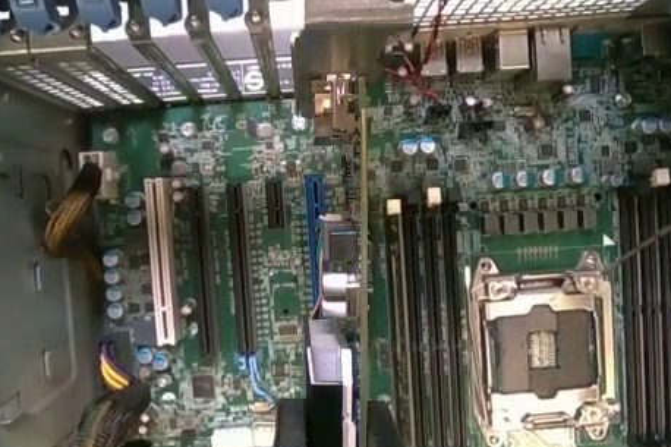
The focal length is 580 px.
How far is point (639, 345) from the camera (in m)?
0.30
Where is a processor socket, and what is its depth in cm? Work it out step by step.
Location: (541, 326)
Opposite edges: (539, 274), (548, 426)
Apparent size = √((548 − 539)² + (426 − 274)²) = 152 px
Physical size ≈ 8.1 cm
Depth = focal length × physical size / apparent size = 580 × 8.1 / 152 = 30.9 cm
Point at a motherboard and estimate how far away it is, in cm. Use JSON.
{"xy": [534, 219], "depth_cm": 29.6}
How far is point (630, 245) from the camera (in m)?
0.30
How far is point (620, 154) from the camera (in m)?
0.30
